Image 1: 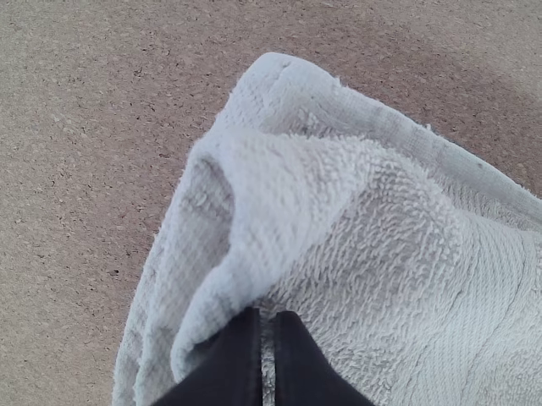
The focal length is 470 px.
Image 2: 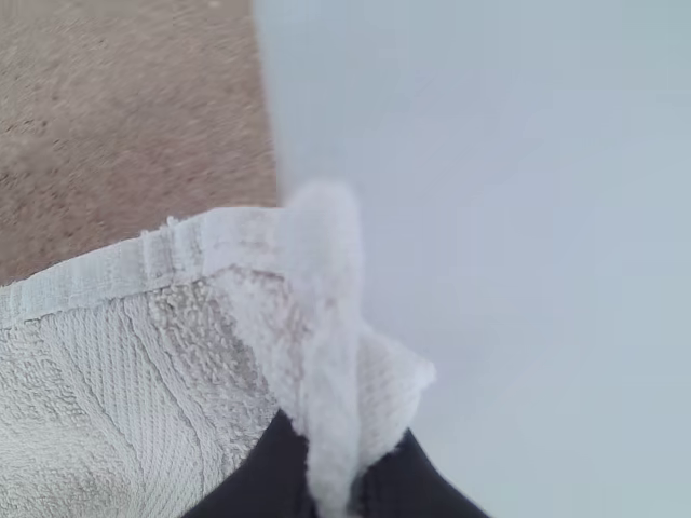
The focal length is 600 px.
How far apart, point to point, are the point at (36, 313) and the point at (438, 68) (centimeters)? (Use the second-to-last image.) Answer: ~15.9 centimeters
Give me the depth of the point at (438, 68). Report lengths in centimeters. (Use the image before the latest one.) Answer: ~14.6 centimeters
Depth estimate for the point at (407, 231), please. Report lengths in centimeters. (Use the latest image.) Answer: ~13.9 centimeters
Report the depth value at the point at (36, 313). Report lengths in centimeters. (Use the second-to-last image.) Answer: ~13.0 centimeters
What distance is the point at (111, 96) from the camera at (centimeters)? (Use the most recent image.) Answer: ~13.7 centimeters
